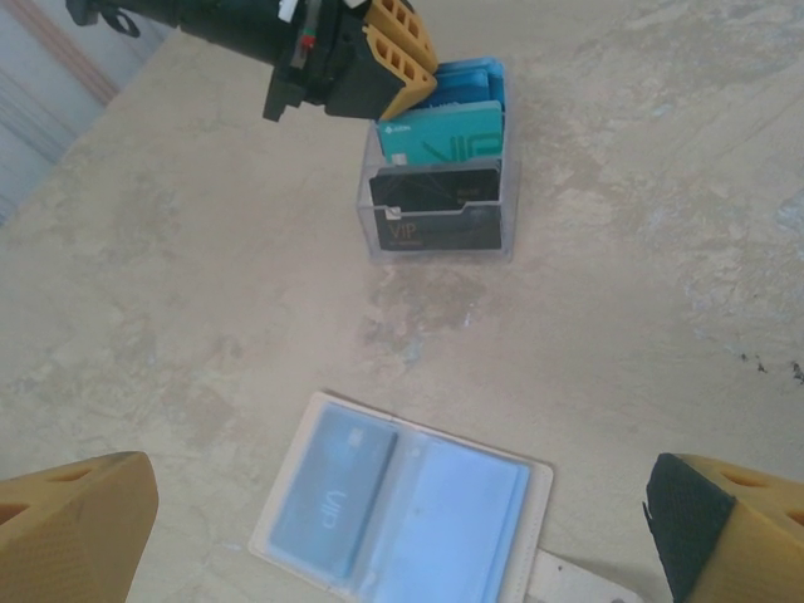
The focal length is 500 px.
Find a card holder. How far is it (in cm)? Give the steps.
Location: (390, 509)
Opposite edges: (278, 477), (532, 561)
Apparent size = √((532 - 278)² + (561 - 477)²) = 268 px
Real size ≈ 16.0 cm
Depth = focal length × real size / apparent size = 500 × 16.0 / 268 = 29.9 cm
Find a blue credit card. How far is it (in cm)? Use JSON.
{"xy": [319, 528], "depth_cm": 29.4}
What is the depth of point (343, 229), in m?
0.405
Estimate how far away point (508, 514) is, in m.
0.267
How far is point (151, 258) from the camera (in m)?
0.462
